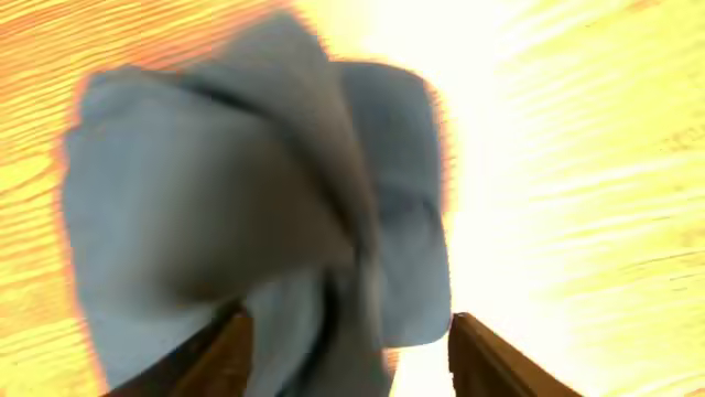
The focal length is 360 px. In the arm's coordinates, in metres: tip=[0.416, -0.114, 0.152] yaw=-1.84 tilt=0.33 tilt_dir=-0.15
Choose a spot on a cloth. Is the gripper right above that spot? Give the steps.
Cloth: at (250, 196)
Spot straight below the gripper: (360, 218)
Error right in the image ≈ -0.076 m
Error up in the image ≈ 0.014 m
Image right, in the arm's axes = (cos(yaw), sin(yaw)) = (cos(-1.84), sin(-1.84)) = (-0.266, -0.964)
Image up, in the arm's axes = (-sin(yaw), cos(yaw)) = (0.964, -0.266)
Move = error right × image right + error up × image up = -0.076 × (-0.266, -0.964) + 0.014 × (0.964, -0.266) = (0.034, 0.070) m
New position = tip + move = (0.416, -0.114) + (0.034, 0.070) = (0.450, -0.044) m
Distance to move = √(0.034² + 0.070²) = 0.078 m
Lined up (within 0.02 m)? 0.078 ≥ 0.02, so no
